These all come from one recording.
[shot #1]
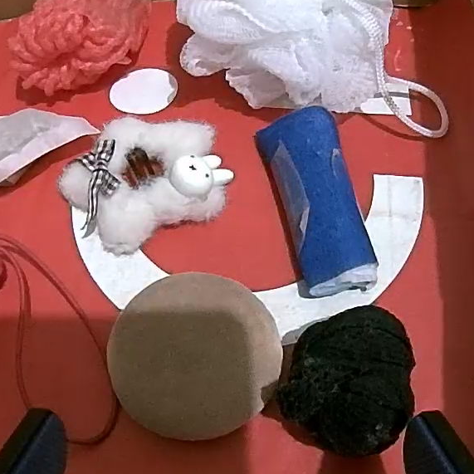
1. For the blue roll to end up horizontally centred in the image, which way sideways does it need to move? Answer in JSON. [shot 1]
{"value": "left"}
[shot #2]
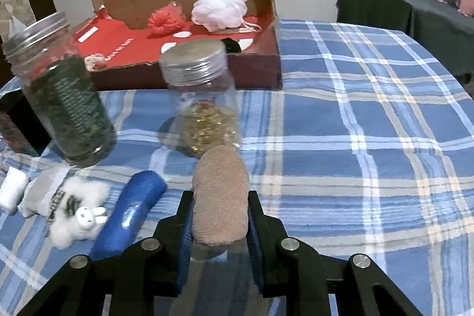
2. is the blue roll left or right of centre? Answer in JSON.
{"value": "left"}
